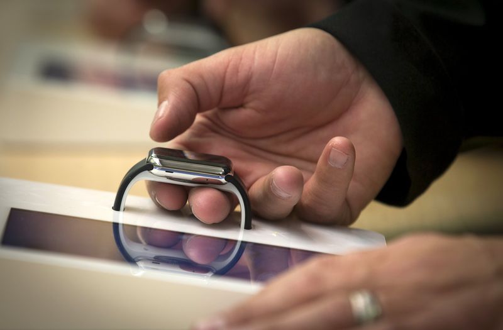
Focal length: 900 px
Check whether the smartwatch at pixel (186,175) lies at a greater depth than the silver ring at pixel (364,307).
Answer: yes
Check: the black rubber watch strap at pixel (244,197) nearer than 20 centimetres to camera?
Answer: no
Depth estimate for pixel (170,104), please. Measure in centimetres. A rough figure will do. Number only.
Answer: 48
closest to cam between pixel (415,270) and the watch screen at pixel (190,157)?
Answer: pixel (415,270)
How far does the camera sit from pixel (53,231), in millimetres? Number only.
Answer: 417
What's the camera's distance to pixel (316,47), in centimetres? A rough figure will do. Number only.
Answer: 52
